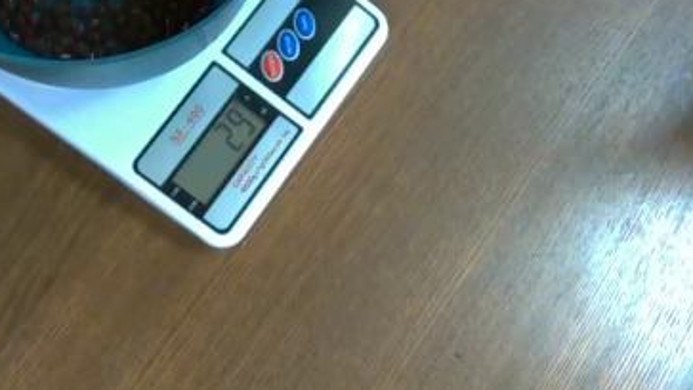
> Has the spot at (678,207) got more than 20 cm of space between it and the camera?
yes
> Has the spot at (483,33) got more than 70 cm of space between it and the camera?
no
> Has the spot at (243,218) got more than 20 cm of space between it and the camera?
yes
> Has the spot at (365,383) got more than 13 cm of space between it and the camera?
yes
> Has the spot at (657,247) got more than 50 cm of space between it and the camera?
no
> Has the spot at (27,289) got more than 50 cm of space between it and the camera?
no
